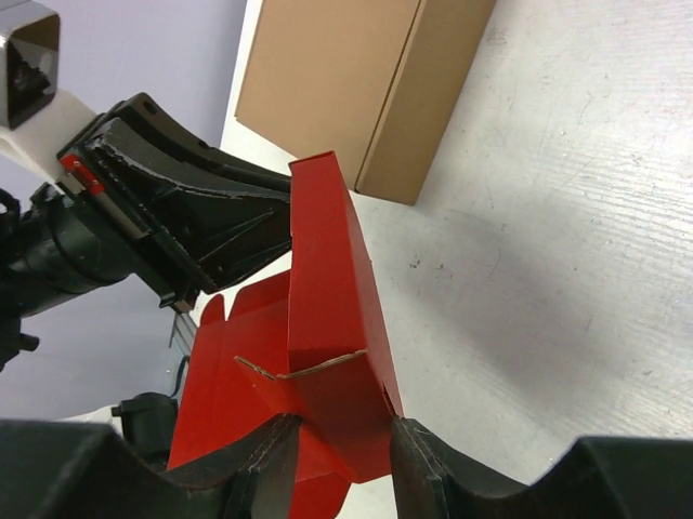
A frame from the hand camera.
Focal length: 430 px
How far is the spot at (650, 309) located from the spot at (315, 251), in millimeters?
approximately 173 mm

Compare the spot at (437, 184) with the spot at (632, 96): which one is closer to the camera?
the spot at (632, 96)

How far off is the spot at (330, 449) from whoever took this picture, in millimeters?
approximately 139 mm

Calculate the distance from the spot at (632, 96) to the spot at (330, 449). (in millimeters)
approximately 228 mm

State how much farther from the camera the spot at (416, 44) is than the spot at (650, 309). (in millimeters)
approximately 65 mm

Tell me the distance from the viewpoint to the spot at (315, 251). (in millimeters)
approximately 149 mm

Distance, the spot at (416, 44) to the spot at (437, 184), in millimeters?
approximately 97 mm

